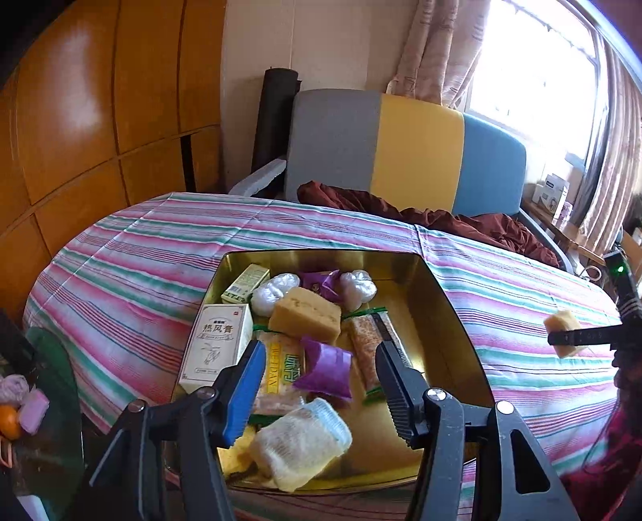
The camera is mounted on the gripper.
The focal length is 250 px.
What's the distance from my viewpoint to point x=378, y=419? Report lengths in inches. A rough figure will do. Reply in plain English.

The estimated depth of point x=378, y=419 from the camera is 8 in.

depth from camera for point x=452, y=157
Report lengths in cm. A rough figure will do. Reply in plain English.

The z-distance from the camera to point x=452, y=157 is 84 cm.

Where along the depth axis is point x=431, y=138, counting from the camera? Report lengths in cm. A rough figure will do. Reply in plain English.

Measured from the camera, point x=431, y=138 is 83 cm away.

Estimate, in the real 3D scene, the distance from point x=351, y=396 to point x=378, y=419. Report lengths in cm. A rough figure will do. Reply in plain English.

The segment joining point x=351, y=396 and point x=378, y=419 has a length of 4 cm.

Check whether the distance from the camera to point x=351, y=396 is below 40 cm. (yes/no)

Yes

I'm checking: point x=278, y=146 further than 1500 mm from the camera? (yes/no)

No

